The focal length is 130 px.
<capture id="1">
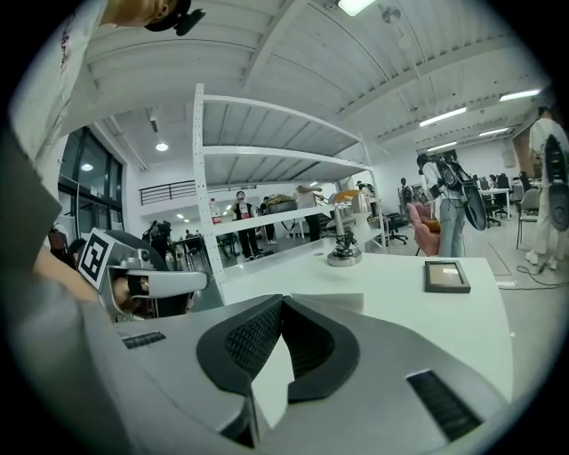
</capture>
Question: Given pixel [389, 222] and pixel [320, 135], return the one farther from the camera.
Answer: pixel [389, 222]

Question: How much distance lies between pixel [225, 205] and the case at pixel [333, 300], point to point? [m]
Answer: 5.8

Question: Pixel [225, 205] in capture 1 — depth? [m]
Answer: 5.4

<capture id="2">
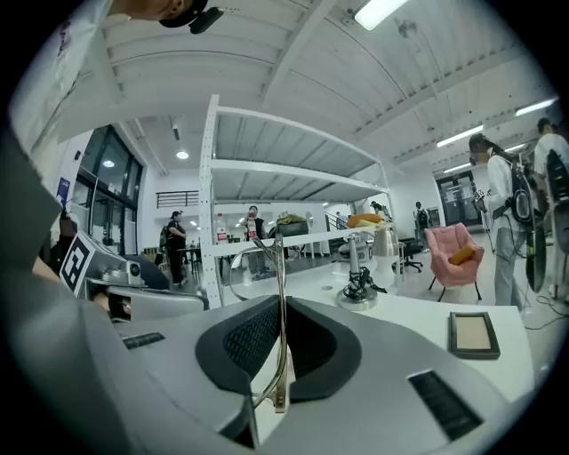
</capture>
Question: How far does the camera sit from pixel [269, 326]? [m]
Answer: 0.1

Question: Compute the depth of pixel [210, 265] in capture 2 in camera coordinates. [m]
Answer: 0.5

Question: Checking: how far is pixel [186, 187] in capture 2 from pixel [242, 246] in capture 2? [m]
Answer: 6.7

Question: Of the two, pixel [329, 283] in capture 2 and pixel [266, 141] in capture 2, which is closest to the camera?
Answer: pixel [329, 283] in capture 2

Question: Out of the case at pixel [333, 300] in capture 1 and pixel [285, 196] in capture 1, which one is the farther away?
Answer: pixel [285, 196] in capture 1

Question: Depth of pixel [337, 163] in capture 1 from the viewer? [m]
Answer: 1.1

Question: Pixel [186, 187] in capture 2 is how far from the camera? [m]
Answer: 5.2

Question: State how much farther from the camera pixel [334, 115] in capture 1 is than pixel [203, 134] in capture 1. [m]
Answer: 1.3

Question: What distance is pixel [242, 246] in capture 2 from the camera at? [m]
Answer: 0.6

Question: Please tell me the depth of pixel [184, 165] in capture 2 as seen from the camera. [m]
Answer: 5.0

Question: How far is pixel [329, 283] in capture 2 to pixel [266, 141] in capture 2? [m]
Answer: 1.2

